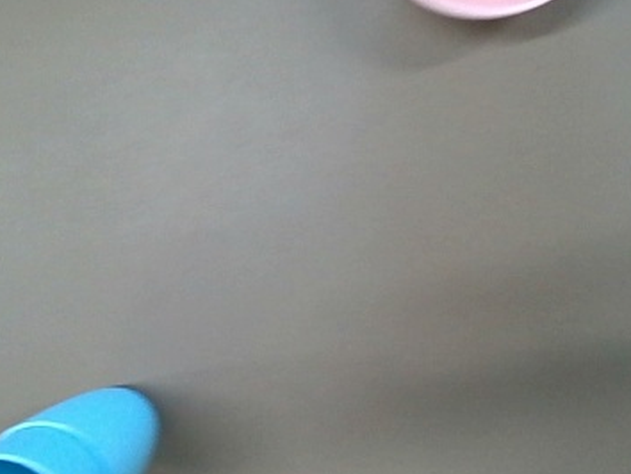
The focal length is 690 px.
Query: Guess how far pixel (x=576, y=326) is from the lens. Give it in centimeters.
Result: 43.1 centimeters
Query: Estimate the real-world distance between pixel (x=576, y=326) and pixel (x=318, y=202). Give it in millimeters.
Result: 178 millimeters
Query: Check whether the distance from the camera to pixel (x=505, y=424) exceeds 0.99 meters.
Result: no
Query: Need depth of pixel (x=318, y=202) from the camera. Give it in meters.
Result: 0.442 meters
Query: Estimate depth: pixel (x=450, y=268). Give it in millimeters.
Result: 437 millimeters
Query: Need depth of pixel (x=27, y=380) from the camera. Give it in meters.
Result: 0.476 meters
